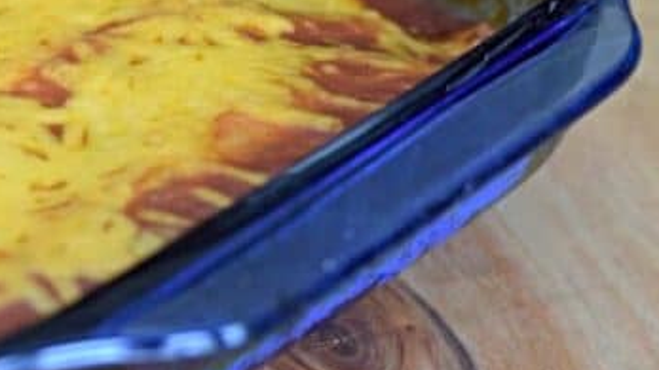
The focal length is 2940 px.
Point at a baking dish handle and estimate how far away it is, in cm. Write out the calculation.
Position in the image: (369, 207)
Edge pixels: (44, 367), (637, 37)
Size in the image = √((637 - 44)² + (367 - 37)²) = 679 px
Physical size ≈ 14.5 cm
Depth = focal length · physical size / size in the image = 2940 · 14.5 / 679 = 62.8 cm
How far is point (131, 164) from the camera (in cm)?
69.2
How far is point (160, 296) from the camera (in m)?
0.59
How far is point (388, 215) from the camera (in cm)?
62.4
